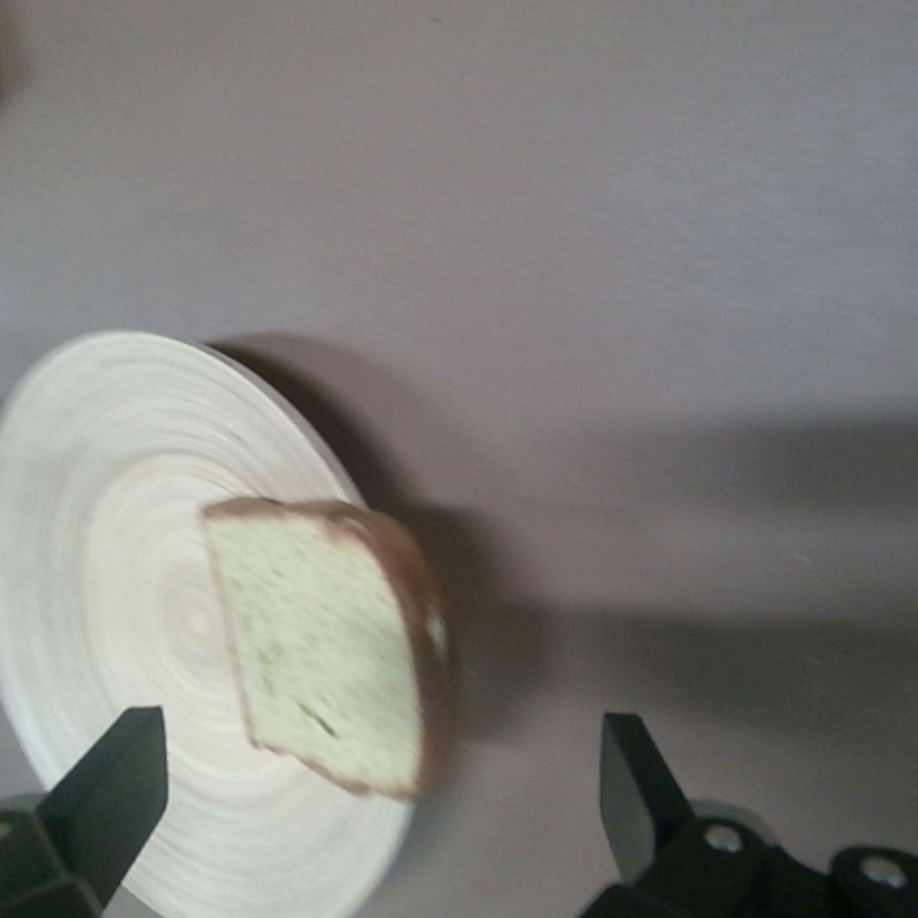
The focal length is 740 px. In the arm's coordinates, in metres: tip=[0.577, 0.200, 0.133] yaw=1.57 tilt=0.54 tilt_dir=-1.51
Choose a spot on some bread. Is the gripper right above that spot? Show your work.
Bread: at (329, 591)
Where the gripper would land: (591, 572)
Error right in the picture ≈ -0.081 m
Error up in the picture ≈ -0.004 m
Picture right, in the arm's axes = (cos(yaw), sin(yaw)) = (cos(1.57), sin(1.57)) = (0.001, 1.000)
Picture up, in the arm's axes = (-sin(yaw), cos(yaw)) = (-1.000, 0.001)
Move = error right × picture right + error up × picture up = -0.081 × (0.001, 1.000) + (-0.004) × (-1.000, 0.001) = (0.004, -0.081) m
Goal = tip + move = (0.577, 0.200) + (0.004, -0.081) = (0.581, 0.119) m
Distance to move = √(0.004² + (-0.081)²) = 0.081 m
Lined up (within 0.02 m)? 0.081 ≥ 0.02, so no
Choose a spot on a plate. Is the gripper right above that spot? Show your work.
Plate: at (134, 429)
Where the gripper would land: (591, 572)
Error right in the picture ≈ -0.229 m
Error up in the picture ≈ 0.047 m
Picture right, in the arm's axes = (cos(yaw), sin(yaw)) = (cos(1.57), sin(1.57)) = (0.001, 1.000)
Picture up, in the arm's axes = (-sin(yaw), cos(yaw)) = (-1.000, 0.001)
Move = error right × picture right + error up × picture up = -0.229 × (0.001, 1.000) + 0.047 × (-1.000, 0.001) = (-0.047, -0.229) m
Goal = tip + move = (0.577, 0.200) + (-0.047, -0.229) = (0.530, -0.029) m
Distance to move = √((-0.047)² + (-0.229)²) = 0.234 m
Lined up (within 0.02 m)? 0.234 ≥ 0.02, so no
